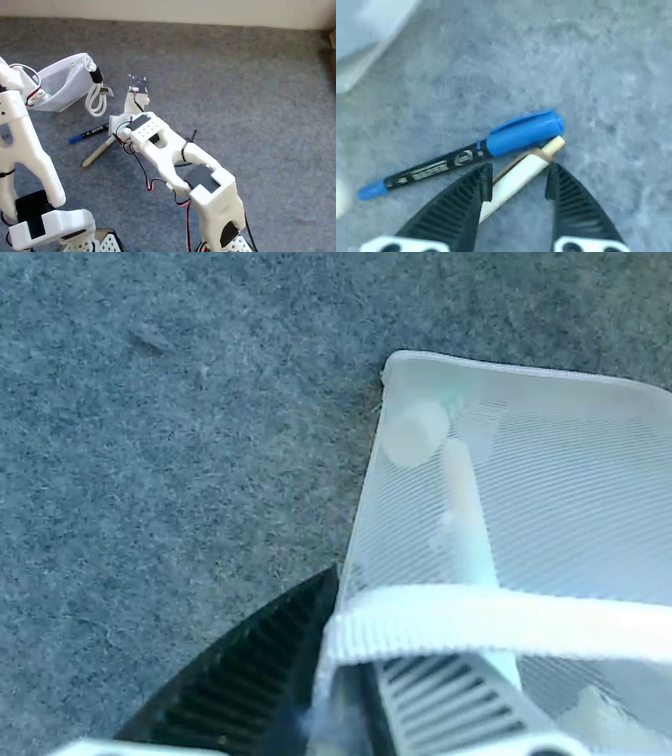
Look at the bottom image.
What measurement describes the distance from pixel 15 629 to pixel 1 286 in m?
0.15

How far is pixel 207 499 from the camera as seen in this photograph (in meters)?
0.28

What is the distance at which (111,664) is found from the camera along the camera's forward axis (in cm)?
27.3

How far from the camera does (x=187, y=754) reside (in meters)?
0.08

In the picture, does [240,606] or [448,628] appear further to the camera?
[240,606]

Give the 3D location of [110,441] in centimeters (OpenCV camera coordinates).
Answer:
(-10.4, -2.9, 27.0)

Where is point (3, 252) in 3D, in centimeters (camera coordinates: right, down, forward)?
(-14.9, -11.3, 26.2)

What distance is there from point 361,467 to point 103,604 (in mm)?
138

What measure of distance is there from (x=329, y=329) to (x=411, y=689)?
0.22m

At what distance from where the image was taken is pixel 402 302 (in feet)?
0.93

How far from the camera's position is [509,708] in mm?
89

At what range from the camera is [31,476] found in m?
0.27

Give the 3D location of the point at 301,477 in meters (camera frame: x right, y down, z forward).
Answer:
(-0.016, -0.013, 0.280)

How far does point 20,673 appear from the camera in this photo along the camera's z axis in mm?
269

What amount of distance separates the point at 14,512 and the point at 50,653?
0.07 metres

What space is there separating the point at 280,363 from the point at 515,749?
229 millimetres

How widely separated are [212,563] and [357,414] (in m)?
0.10

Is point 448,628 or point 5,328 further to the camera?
point 5,328

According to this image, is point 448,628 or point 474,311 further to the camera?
point 474,311

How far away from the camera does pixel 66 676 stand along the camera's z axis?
27.1 centimetres

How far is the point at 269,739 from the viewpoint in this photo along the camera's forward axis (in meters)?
0.09
